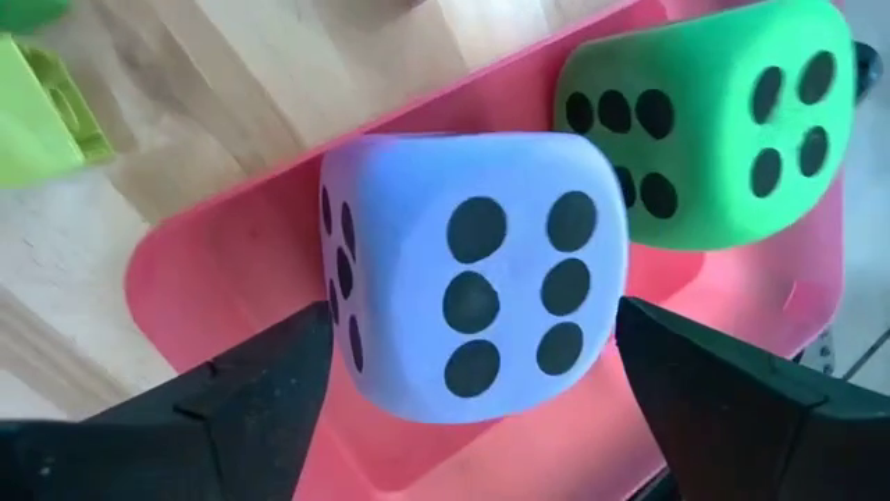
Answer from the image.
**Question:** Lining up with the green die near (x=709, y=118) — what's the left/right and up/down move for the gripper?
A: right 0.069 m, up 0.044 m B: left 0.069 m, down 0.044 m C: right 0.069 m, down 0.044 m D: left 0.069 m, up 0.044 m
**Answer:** A

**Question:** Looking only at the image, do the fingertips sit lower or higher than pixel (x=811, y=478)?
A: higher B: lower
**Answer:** A

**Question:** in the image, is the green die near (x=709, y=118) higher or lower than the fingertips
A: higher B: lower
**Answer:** A

